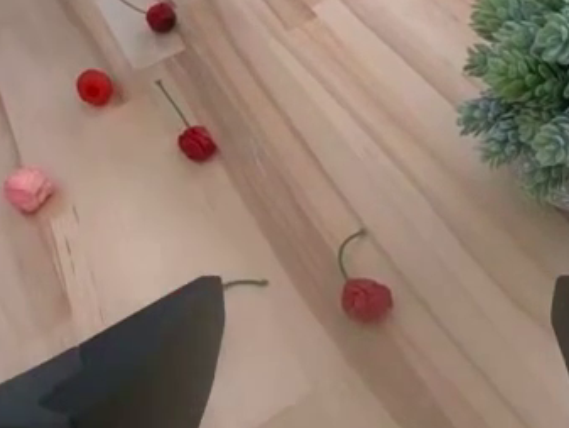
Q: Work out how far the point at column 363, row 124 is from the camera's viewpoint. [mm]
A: Its depth is about 344mm.
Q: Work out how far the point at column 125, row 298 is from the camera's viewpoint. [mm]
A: Its depth is about 311mm.
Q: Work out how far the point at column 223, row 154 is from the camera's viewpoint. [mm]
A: Its depth is about 353mm.
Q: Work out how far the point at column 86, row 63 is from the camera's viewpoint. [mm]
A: Its depth is about 427mm.
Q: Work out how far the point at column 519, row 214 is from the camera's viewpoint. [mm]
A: Its depth is about 290mm.
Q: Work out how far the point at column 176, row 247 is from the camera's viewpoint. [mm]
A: Its depth is about 322mm.
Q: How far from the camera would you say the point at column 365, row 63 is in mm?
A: 374mm or so.
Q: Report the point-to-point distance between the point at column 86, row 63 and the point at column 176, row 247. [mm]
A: 190mm
